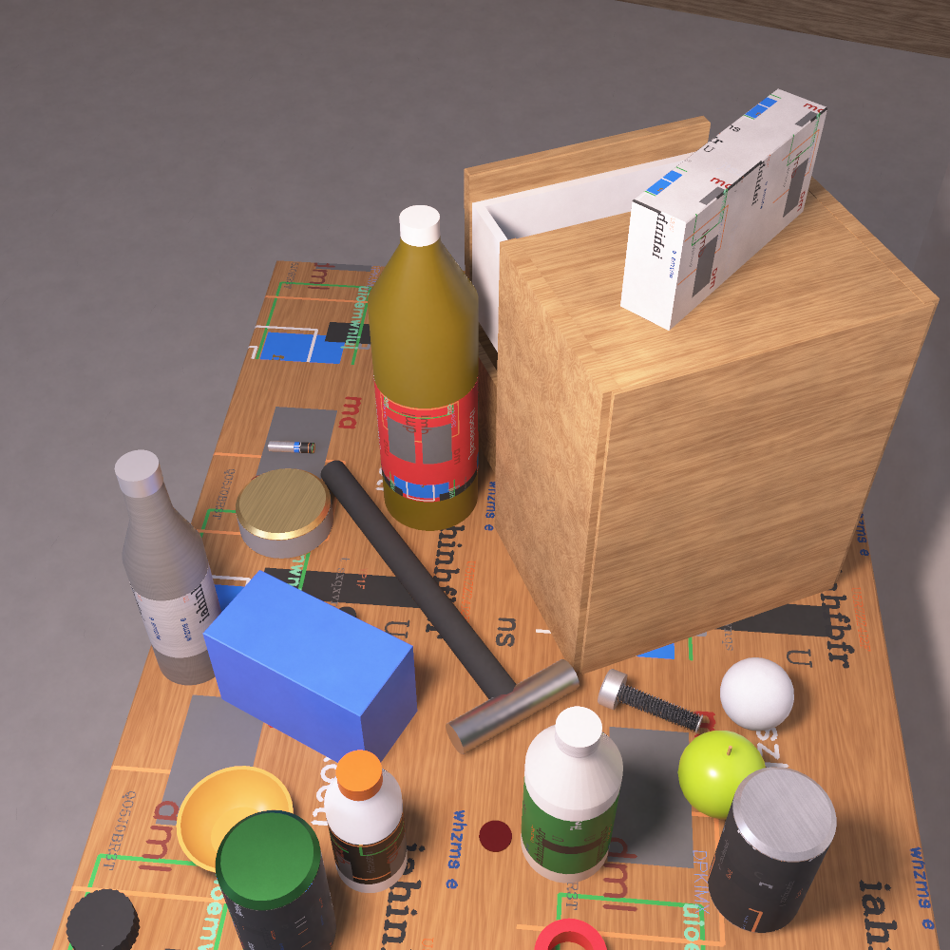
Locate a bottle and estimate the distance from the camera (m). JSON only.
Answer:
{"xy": [570, 797], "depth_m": 0.776}

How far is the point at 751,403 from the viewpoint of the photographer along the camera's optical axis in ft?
2.651

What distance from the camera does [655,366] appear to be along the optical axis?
2.514 ft

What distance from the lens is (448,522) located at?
1.082m

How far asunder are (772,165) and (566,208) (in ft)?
0.766

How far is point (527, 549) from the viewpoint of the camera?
3.301ft

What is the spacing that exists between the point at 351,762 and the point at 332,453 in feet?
1.406

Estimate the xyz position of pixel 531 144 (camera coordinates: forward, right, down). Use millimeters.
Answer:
(3032, 144, -840)

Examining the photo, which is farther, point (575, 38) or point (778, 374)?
point (575, 38)

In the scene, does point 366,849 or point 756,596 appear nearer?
point 366,849

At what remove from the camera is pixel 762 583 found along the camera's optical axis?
98.8 cm

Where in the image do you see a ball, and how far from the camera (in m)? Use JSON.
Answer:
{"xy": [756, 693], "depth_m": 0.908}

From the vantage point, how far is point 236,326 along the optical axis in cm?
255.1

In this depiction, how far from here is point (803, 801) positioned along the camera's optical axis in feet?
2.531

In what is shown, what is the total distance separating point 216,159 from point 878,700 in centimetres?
245.0

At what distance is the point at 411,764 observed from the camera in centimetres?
92.5

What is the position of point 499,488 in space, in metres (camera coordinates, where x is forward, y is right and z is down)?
(1.038, 0.021, 0.012)

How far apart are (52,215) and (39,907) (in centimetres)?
171.8

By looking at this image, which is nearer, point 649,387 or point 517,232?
point 649,387
